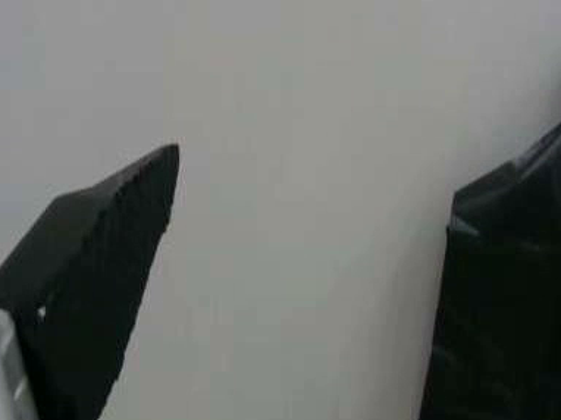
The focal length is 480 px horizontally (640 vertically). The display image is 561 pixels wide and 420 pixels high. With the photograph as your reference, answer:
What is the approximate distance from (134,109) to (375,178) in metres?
0.236

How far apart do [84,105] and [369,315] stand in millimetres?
316

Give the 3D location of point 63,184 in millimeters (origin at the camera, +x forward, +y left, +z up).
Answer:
(472, 204, 19)

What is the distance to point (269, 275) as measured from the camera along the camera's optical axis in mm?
485

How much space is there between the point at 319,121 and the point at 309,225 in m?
0.078

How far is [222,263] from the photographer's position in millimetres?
483

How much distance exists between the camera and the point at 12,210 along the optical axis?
1.564 ft

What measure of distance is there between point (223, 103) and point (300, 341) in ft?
0.640

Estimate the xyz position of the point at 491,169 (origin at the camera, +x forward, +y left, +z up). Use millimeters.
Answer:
(461, -212, 30)

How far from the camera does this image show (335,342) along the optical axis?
49.5 centimetres

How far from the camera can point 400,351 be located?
496mm

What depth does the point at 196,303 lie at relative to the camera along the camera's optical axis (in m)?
0.490

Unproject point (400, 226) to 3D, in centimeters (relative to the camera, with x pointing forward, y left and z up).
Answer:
(47.4, -12.1, -1.3)

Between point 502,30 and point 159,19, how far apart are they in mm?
328

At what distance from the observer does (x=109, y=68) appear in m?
0.453

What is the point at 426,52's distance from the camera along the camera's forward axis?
1.458ft

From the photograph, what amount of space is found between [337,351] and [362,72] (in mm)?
214

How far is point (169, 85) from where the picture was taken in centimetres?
45.5
